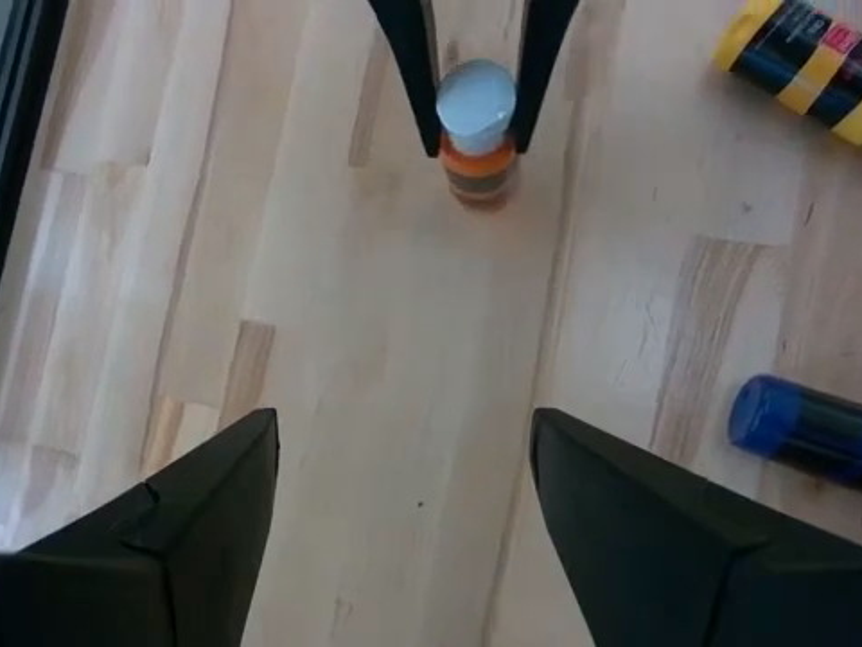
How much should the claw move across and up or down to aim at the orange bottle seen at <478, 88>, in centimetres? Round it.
right by 3 / up by 6
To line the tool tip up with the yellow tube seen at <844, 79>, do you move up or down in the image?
up
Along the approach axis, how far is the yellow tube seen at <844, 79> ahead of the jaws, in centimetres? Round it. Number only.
16
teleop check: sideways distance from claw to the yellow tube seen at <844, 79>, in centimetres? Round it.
right by 19
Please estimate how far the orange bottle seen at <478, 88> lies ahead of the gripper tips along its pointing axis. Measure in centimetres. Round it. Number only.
11
